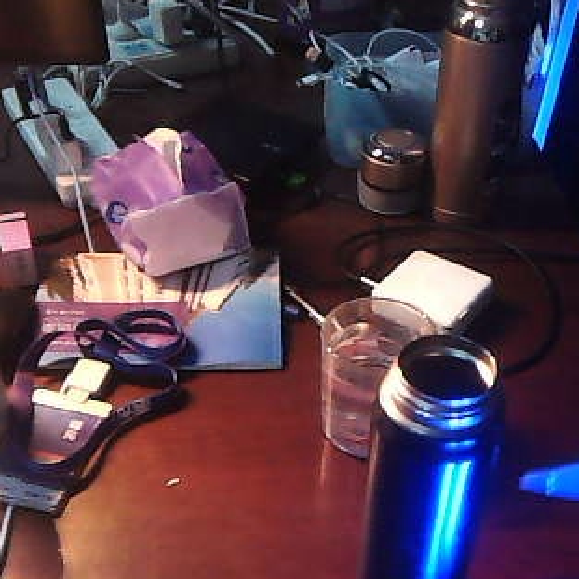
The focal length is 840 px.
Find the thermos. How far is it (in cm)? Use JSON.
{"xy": [429, 484], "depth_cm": 40.9}
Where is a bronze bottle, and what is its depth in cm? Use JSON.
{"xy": [477, 69], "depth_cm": 73.8}
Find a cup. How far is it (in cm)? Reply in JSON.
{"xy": [365, 375], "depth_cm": 56.3}
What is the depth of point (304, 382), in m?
0.674
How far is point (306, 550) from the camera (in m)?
0.557
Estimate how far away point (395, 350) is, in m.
0.580
